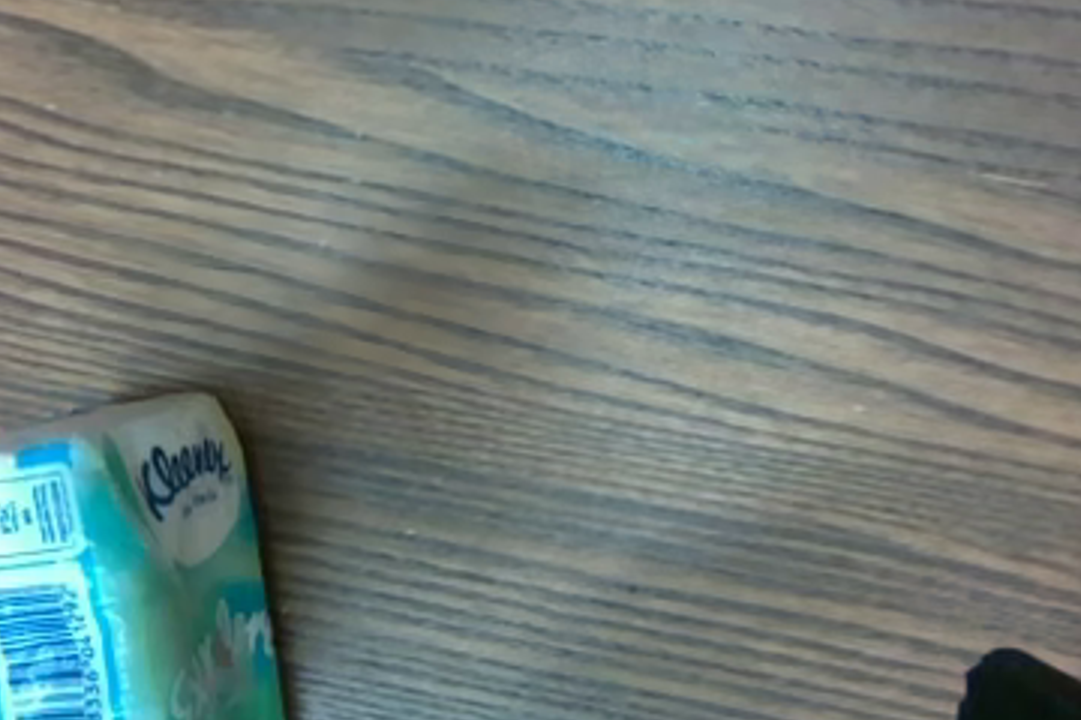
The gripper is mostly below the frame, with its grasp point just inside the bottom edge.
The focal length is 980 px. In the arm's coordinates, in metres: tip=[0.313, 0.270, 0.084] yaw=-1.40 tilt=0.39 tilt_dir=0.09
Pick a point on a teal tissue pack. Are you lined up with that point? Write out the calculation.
Teal tissue pack: pixel (106, 526)
Going straight down, the gripper lands at: (481, 502)
Error right in the image ~ -0.052 m
Error up in the image ~ 0.007 m (as if seen from straight overhead; perspective puts the point's pixel below the landing spot)
Image right, in the arm's axes = (cos(yaw), sin(yaw)) = (cos(-1.40), sin(-1.40)) = (0.170, -0.985)
Image up, in the arm's axes = (-sin(yaw), cos(yaw)) = (0.985, 0.170)
Move = error right * image right + error up * image up = -0.052 * (0.170, -0.985) + 0.007 * (0.985, 0.170) = (-0.002, 0.052) m
New position = tip + move = (0.313, 0.270) + (-0.002, 0.052) = (0.311, 0.322) m
Length of the move = sqrt((-0.002)**2 + 0.052**2) = 0.052 m
Lined up (within 0.02 m)? 0.052 >= 0.02, so no
